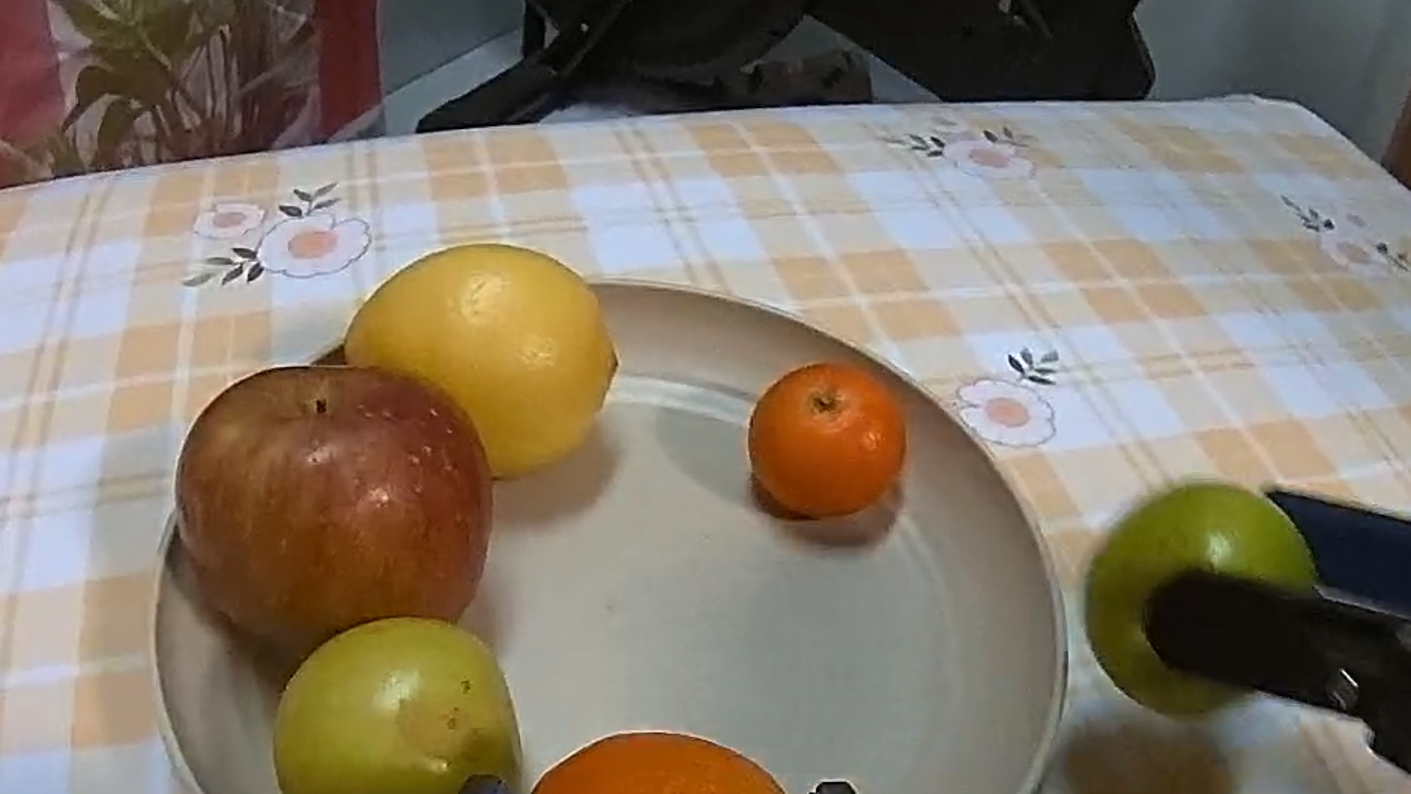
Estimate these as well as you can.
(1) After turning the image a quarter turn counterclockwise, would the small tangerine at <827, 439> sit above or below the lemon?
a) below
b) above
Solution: b) above
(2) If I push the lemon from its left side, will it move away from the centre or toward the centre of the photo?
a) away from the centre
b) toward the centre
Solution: b) toward the centre
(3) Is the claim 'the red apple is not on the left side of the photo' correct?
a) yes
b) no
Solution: b) no
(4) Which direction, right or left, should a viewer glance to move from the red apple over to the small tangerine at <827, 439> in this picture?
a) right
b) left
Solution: a) right
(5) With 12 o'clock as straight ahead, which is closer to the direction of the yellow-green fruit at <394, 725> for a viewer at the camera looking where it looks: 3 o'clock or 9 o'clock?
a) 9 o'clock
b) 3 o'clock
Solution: a) 9 o'clock
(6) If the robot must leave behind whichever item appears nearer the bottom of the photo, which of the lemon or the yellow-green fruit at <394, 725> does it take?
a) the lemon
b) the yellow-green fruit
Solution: a) the lemon
